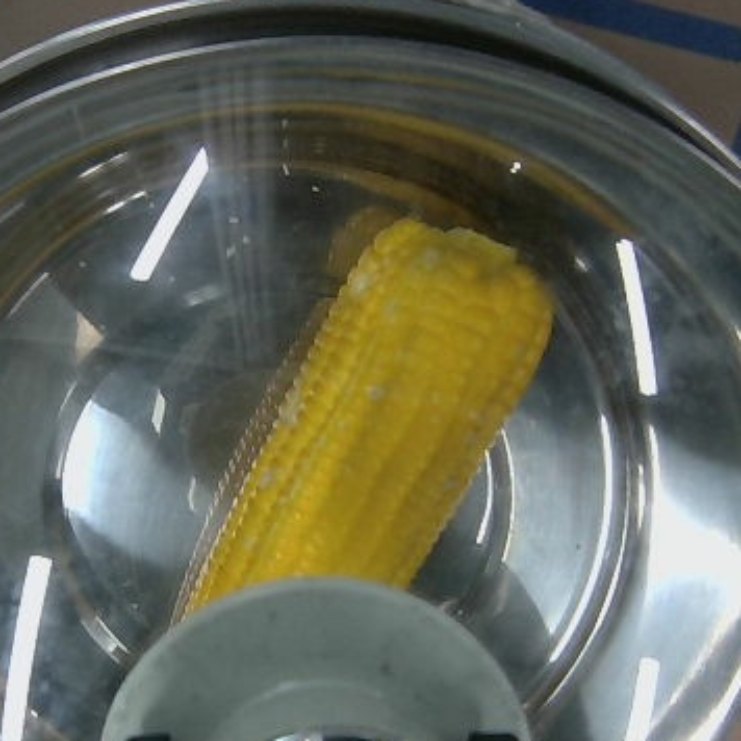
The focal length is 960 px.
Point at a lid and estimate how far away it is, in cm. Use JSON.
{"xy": [5, 361], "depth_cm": 23.8}
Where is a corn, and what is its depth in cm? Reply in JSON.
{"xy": [431, 340], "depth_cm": 21.3}
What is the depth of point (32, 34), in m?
0.286
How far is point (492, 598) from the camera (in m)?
0.283
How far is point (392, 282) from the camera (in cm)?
21.8
